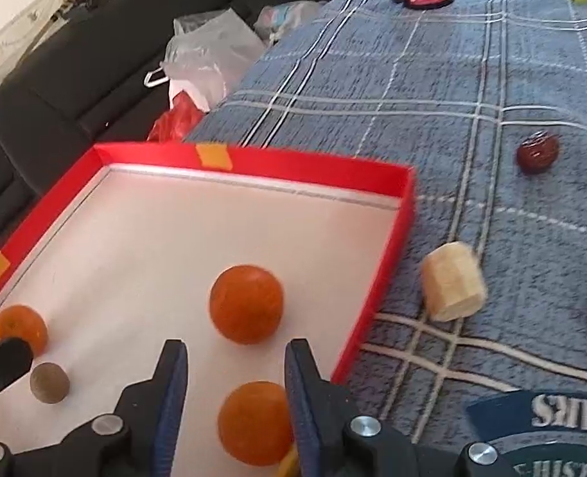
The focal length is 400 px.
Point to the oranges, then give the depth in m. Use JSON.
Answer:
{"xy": [246, 303], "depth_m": 0.153}

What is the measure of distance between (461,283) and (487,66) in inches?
7.70

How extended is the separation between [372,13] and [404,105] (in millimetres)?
170

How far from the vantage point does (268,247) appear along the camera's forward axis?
205mm

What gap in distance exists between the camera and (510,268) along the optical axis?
156 millimetres

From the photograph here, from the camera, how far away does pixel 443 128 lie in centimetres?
22.3

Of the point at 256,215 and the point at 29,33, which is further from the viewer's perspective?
the point at 29,33

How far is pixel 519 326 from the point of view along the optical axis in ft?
0.46

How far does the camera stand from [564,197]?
166mm

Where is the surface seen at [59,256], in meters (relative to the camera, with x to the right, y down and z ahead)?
(-0.172, 0.013, 0.256)

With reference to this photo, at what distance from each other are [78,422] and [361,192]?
0.19m

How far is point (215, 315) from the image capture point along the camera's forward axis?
6.28 inches

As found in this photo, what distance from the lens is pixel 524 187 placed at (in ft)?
0.58

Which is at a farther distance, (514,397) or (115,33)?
(115,33)

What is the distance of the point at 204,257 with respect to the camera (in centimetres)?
21.3

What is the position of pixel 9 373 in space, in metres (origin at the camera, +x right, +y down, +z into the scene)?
(-0.119, 0.058, 0.129)

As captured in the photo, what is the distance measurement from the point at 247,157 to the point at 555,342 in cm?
18.6

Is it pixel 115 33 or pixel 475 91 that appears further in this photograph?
pixel 115 33

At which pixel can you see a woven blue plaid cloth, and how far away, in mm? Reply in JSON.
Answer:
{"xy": [527, 99], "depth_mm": 214}
